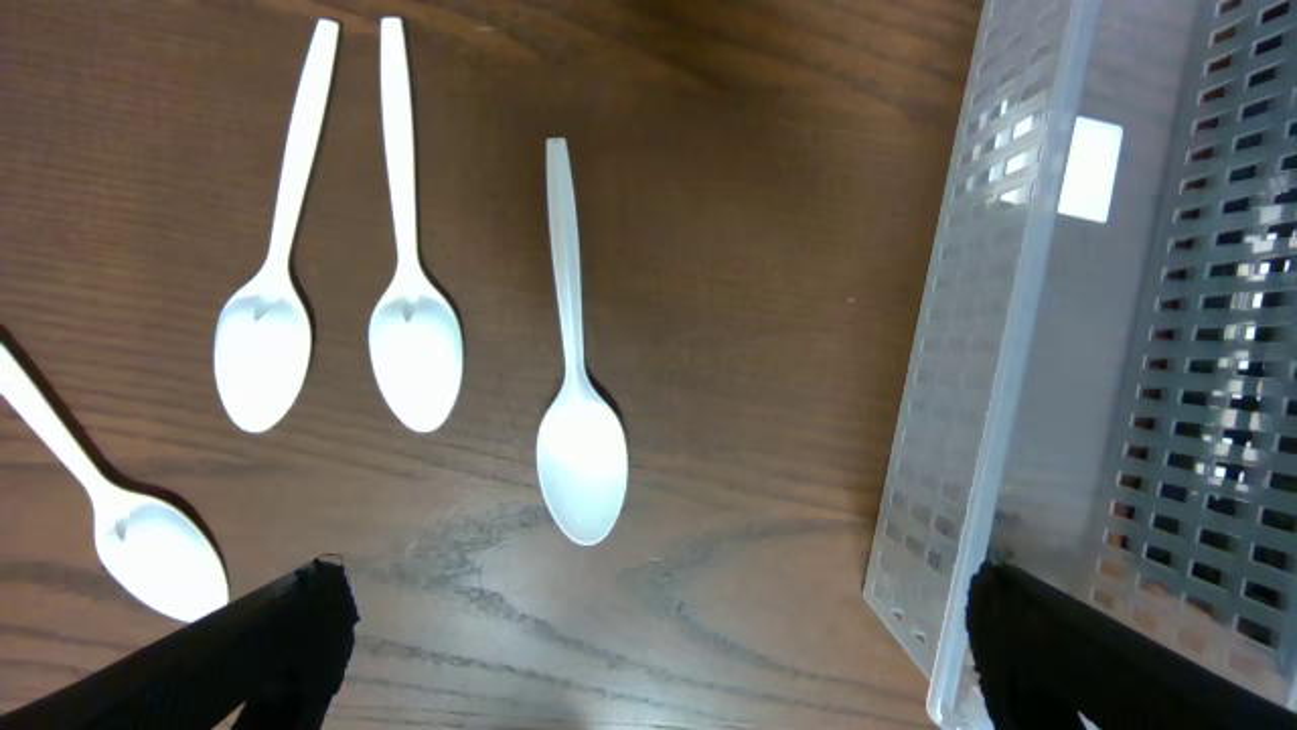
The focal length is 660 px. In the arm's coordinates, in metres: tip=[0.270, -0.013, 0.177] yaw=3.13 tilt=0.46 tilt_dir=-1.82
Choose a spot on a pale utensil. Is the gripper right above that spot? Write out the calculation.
Pale utensil: pixel (264, 325)
Spot straight below the gripper: (600, 439)
Gap right in the image ≈ -0.137 m
Gap up in the image ≈ 0.045 m
Image right, in the arm's axes = (cos(yaw), sin(yaw)) = (cos(3.13), sin(3.13)) = (-1.000, 0.012)
Image up, in the arm's axes = (-sin(yaw), cos(yaw)) = (-0.012, -1.000)
Move = gap right × image right + gap up × image up = -0.137 × (-1.000, 0.012) + 0.045 × (-0.012, -1.000) = (0.136, -0.047) m
Target = tip + move = (0.270, -0.013) + (0.136, -0.047) = (0.406, -0.060) m
Distance to move = √(0.136² + (-0.047)²) = 0.144 m
Lined up (within 0.02 m)? 0.144 ≥ 0.02, so no
